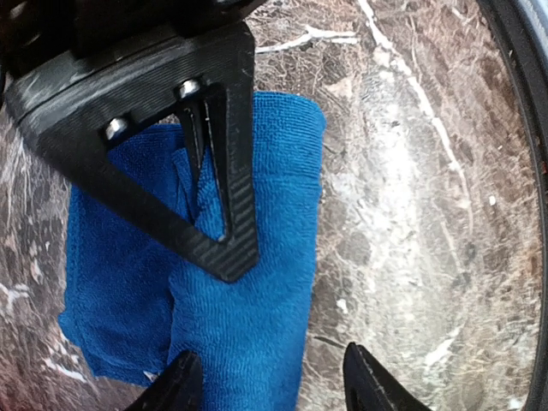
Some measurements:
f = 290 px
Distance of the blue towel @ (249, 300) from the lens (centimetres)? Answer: 9.6 centimetres
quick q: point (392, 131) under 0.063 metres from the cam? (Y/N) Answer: N
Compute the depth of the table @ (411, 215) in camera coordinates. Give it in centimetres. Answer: 13.7 centimetres
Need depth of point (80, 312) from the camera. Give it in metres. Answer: 0.128 metres
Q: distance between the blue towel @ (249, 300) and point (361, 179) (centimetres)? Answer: 8.3 centimetres
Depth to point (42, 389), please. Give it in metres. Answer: 0.145 metres
